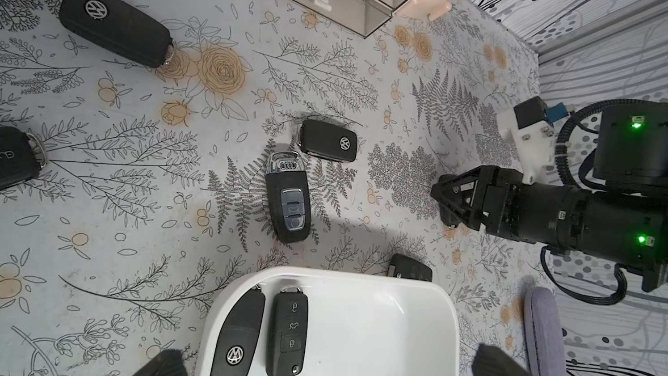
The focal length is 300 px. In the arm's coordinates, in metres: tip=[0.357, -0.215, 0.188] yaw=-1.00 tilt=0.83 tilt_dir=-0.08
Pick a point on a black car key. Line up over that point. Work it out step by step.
Black car key: at (287, 331)
Spot straight below the gripper: (223, 300)
Gap right in the picture ≈ 0.068 m
Gap up in the picture ≈ -0.037 m
Picture right, in the arm's axes = (cos(yaw), sin(yaw)) = (cos(-1.00), sin(-1.00)) = (0.540, -0.841)
Picture up, in the arm's axes = (-sin(yaw), cos(yaw)) = (0.841, 0.540)
Move = gap right × picture right + gap up × picture up = 0.068 × (0.540, -0.841) + (-0.037) × (0.841, 0.540) = (0.006, -0.077) m
Goal = tip + move = (0.357, -0.215) + (0.006, -0.077) = (0.363, -0.292) m
Distance to move = √(0.006² + (-0.077)²) = 0.077 m
Already lined up (within 0.02 m)? 0.077 ≥ 0.02, so no
